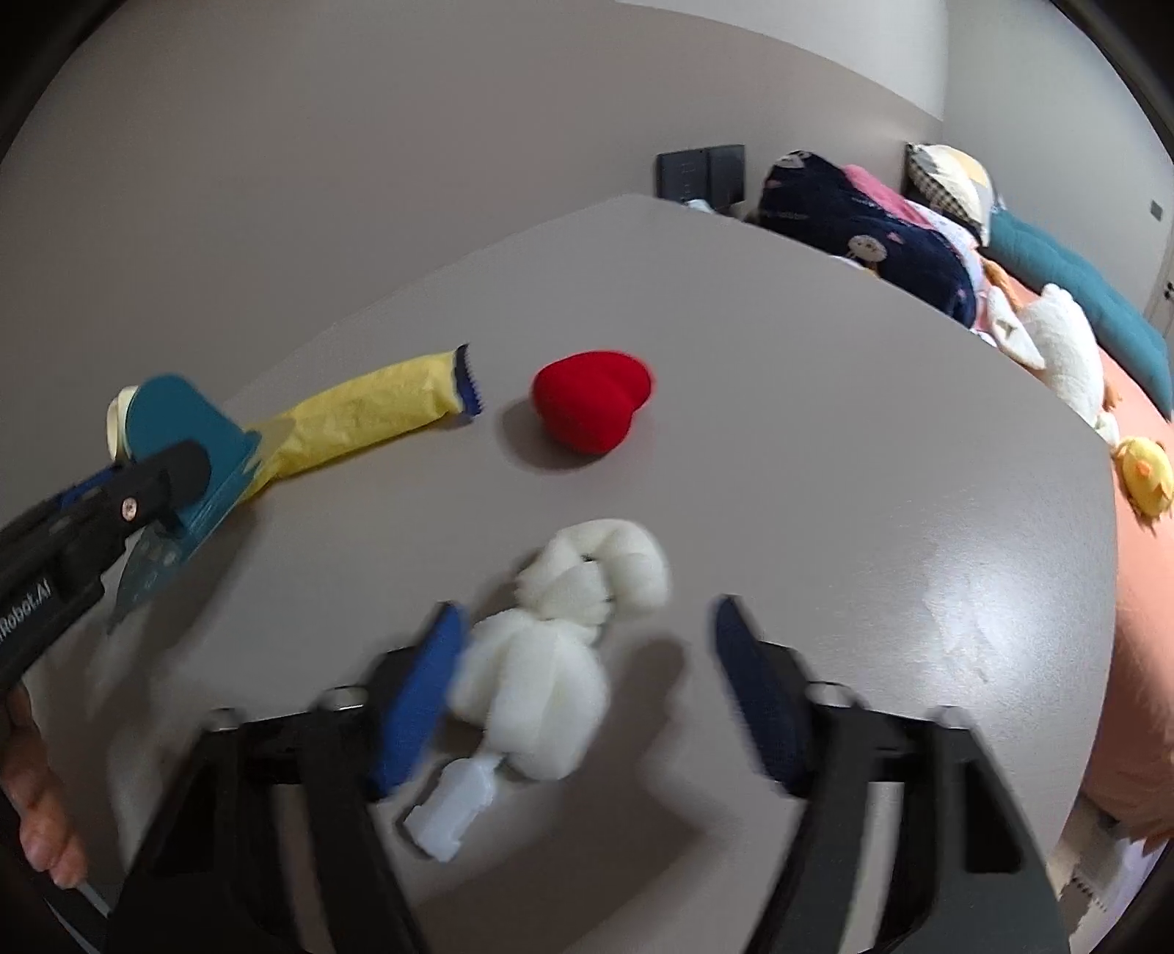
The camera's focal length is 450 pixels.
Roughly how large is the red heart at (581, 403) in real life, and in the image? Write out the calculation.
Physical size ≈ 4.4 cm
Opposite edges: (557, 444), (614, 350)
Apparent size = √((614 - 557)² + (444 - 350)²) = 110 px
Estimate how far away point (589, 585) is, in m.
0.11
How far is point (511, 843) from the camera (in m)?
0.10
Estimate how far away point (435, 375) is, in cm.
18.4
